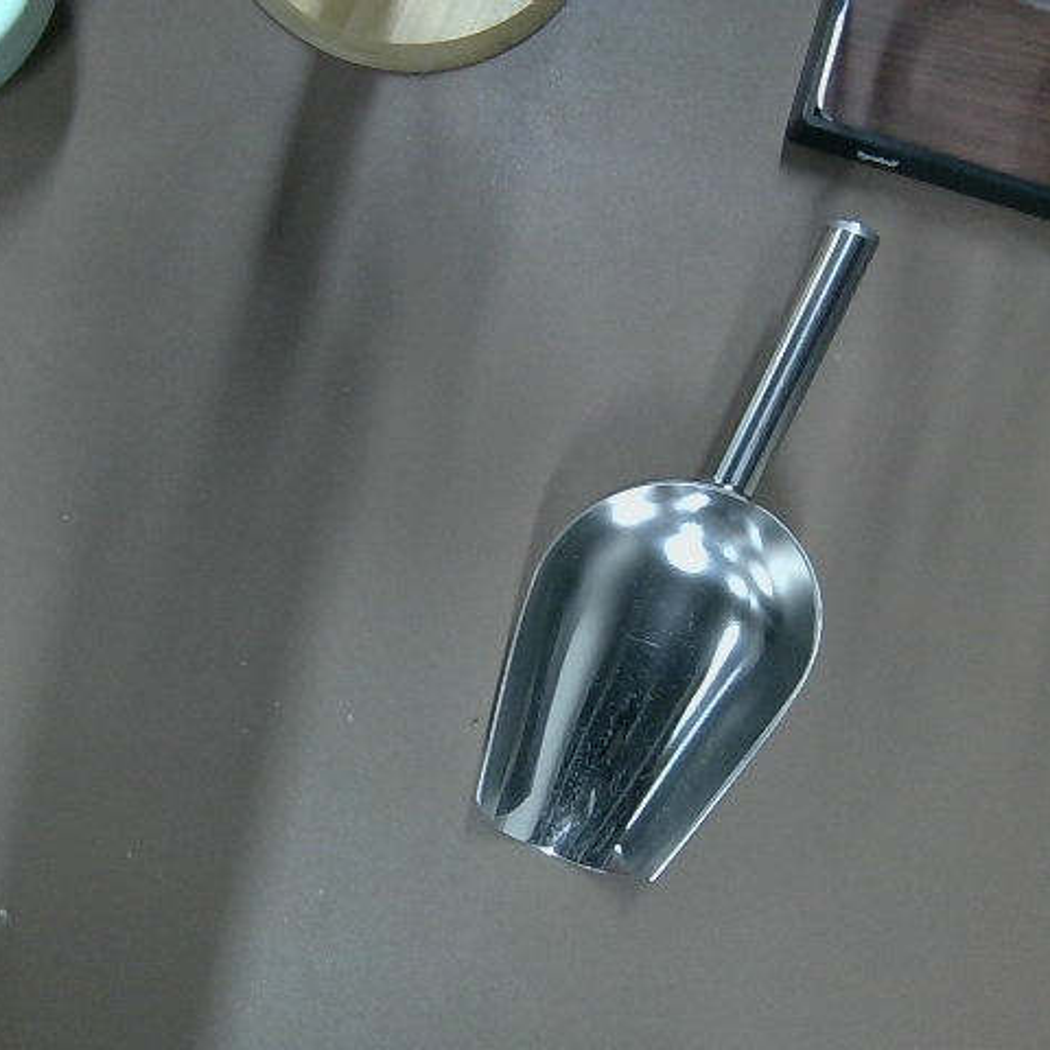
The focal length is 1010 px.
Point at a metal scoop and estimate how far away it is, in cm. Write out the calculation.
Position in the image: (663, 639)
Opposite edges: (630, 488), (819, 629)
Span in the image = sqrt((819 - 630)**2 + (629 - 488)**2) = 236 px
Actual span ~ 7.8 cm
Depth = focal length * actual span / span in the image = 1010 * 7.8 / 236 = 33.4 cm
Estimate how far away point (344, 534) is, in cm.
36.9
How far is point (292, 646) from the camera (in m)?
0.368
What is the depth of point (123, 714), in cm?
36.5
